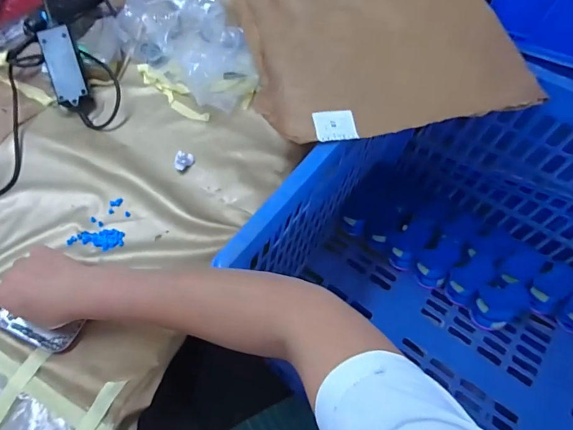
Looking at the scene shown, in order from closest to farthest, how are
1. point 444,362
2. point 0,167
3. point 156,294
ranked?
point 156,294, point 0,167, point 444,362

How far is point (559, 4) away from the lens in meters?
0.82

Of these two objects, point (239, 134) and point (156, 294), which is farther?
point (239, 134)

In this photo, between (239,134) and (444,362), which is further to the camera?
(444,362)

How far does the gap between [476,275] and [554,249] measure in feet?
0.56

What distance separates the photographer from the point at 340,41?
0.67 meters

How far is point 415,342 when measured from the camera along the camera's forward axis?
0.88 meters

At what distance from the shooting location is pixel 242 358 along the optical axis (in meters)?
0.51

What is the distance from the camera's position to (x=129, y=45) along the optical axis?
687 millimetres

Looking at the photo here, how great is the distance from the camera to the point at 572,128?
72.7cm

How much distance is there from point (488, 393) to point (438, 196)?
1.429 ft

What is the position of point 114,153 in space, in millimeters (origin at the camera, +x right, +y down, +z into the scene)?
(-262, -93, 565)

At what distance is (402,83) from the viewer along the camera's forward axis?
645mm

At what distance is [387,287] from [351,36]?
1.792 ft

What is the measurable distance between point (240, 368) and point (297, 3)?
618mm

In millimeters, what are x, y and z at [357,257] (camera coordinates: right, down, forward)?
(161, 100, 946)

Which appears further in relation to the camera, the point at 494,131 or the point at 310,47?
the point at 494,131

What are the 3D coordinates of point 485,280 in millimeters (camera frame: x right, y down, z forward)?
(425, 142, 909)

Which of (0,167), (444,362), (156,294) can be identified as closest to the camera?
(156,294)

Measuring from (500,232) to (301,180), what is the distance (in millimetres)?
621

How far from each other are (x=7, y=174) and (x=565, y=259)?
3.547 ft

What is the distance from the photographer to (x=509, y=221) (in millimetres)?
922

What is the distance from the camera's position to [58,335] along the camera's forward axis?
0.43 meters
